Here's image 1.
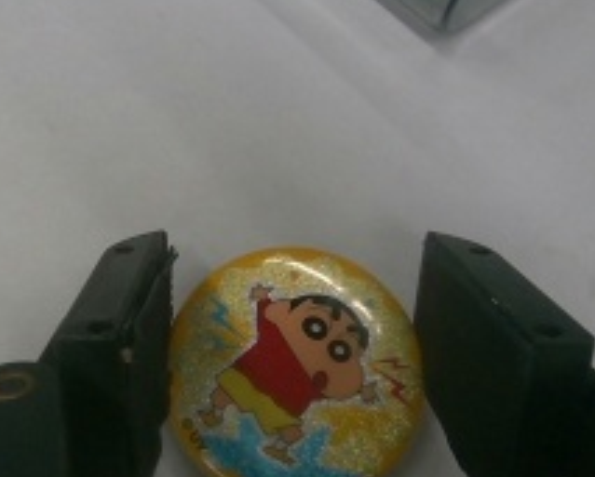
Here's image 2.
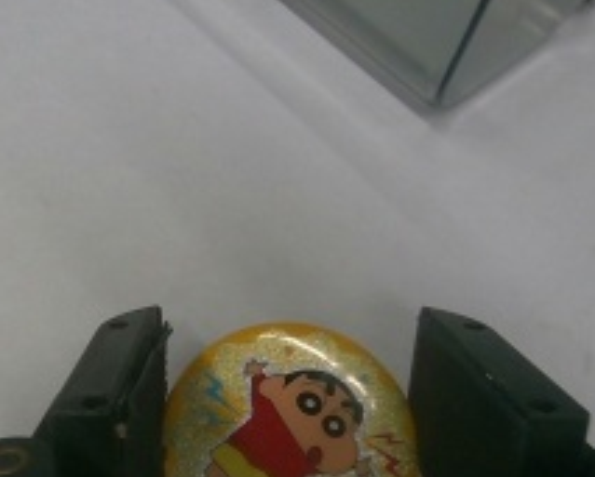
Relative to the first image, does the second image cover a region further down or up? up
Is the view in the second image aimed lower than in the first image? no
